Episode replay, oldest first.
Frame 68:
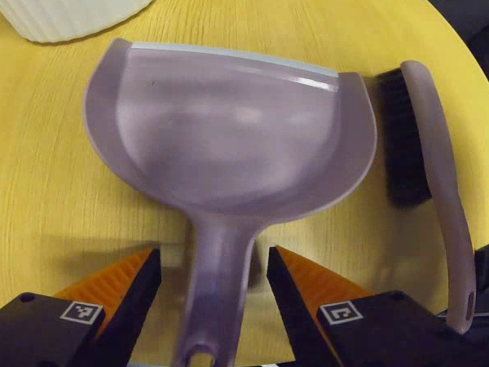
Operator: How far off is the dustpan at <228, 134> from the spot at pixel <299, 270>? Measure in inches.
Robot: 4.4 inches
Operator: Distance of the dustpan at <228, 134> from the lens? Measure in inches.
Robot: 7.0 inches
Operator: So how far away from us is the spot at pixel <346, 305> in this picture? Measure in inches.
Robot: 3.3 inches
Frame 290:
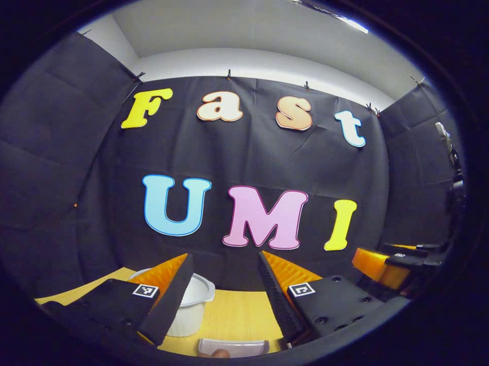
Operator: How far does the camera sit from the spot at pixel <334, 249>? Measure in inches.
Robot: 19.7 inches
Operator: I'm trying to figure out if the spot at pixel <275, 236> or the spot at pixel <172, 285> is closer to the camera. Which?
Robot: the spot at pixel <172, 285>
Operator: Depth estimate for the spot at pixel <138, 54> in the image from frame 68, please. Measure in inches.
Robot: 6.3 inches
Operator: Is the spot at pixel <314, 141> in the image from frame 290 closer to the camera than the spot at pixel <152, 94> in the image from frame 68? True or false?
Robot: false
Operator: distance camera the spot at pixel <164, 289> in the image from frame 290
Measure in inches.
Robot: 2.6 inches
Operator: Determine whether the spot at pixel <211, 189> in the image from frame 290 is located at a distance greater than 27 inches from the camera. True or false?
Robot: false
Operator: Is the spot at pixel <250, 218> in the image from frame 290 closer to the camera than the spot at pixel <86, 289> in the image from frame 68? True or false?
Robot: false
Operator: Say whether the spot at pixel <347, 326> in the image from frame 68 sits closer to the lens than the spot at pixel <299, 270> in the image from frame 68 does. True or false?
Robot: true
